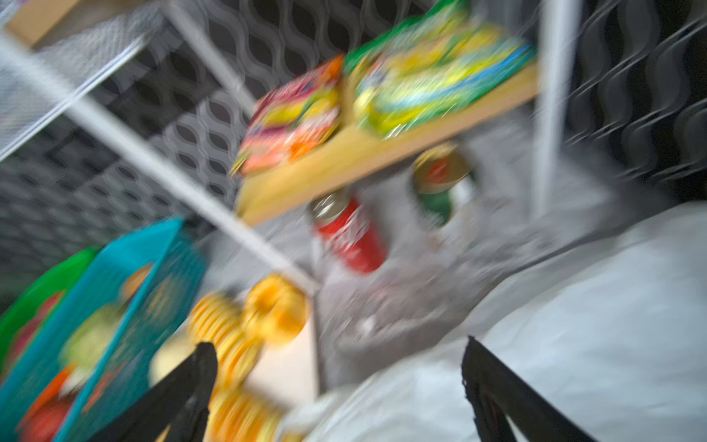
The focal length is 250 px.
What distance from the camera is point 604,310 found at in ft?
0.611

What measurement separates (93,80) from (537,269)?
20.40 inches

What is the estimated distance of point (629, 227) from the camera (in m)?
0.239

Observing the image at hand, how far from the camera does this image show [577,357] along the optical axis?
18.9 cm

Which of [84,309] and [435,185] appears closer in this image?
[435,185]

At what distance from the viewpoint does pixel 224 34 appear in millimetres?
386

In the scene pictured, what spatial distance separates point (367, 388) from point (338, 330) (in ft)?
0.372

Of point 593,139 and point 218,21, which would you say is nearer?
point 593,139

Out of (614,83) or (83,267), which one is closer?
(614,83)

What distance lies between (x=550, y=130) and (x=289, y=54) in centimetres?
38.3

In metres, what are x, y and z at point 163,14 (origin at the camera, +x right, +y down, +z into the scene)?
(-0.235, -0.249, 0.328)

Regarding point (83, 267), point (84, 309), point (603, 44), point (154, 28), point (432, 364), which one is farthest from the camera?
point (83, 267)

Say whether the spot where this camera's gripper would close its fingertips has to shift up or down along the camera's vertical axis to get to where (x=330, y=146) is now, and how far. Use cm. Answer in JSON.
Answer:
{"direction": "up", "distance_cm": 11.4}

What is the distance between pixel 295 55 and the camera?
416 millimetres

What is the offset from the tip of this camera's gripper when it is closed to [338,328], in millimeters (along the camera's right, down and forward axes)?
(-2, 83, 217)

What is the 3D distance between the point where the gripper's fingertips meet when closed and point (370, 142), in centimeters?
17.1

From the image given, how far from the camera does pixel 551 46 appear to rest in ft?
0.523

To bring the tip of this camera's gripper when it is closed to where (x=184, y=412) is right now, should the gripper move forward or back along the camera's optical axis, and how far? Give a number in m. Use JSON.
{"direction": "back", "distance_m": 0.018}

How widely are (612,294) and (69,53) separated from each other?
1.782 ft

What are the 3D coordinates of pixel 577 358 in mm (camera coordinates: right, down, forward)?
(182, 103, 189)

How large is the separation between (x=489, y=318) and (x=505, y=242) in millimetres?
86

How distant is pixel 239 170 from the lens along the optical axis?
0.900 feet

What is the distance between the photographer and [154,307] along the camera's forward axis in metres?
0.391

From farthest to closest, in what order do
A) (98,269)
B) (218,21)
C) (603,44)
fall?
(98,269)
(218,21)
(603,44)

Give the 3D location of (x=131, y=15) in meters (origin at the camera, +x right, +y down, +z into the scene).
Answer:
(-0.235, -0.210, 0.277)

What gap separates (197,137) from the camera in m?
0.488

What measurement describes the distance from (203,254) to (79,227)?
1.062 feet
